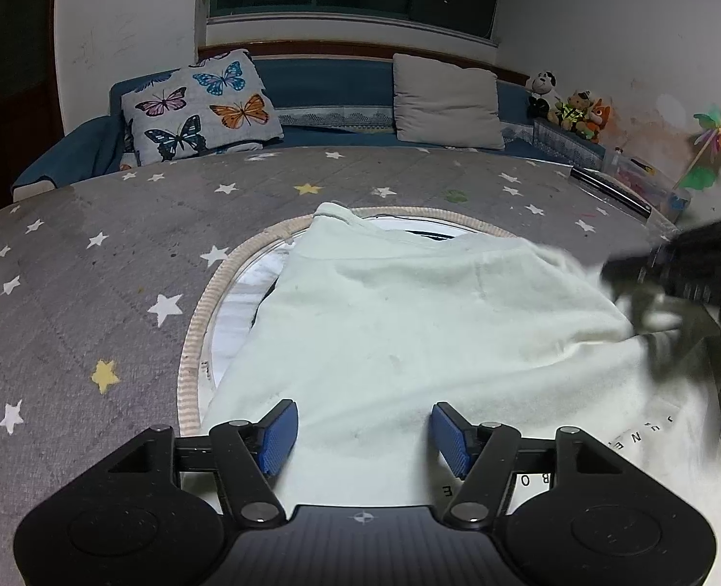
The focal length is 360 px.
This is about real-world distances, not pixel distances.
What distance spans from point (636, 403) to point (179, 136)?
1.465 metres

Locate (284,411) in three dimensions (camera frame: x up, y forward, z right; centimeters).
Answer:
(-4.4, 12.9, -2.9)

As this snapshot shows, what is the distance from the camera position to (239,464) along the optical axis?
76 mm

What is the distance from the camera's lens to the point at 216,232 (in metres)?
0.284

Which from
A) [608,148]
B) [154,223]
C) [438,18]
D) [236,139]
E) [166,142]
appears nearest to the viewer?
[154,223]

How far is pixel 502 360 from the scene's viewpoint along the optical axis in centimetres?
19.1

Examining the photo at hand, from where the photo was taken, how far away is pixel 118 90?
1202mm

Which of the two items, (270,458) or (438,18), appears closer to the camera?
(270,458)

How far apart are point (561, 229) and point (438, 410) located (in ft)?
1.034

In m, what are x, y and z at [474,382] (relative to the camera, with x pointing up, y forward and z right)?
(-0.045, 0.176, 0.059)

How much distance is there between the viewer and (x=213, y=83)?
4.021 ft

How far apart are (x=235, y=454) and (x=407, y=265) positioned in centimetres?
17.6

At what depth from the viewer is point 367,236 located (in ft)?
0.894

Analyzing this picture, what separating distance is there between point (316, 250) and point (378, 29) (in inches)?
95.05

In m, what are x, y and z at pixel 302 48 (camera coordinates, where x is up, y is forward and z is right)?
(1.378, 1.676, -0.328)

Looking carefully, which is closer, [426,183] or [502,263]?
[502,263]

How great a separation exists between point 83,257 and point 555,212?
19.76 inches

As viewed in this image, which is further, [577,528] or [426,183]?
[426,183]

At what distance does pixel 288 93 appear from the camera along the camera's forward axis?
151.0cm

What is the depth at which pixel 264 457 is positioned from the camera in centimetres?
10.3

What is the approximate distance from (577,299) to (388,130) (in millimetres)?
1714

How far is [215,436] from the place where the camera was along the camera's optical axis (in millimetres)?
90

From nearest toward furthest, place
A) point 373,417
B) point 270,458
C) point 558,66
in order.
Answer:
point 270,458
point 373,417
point 558,66
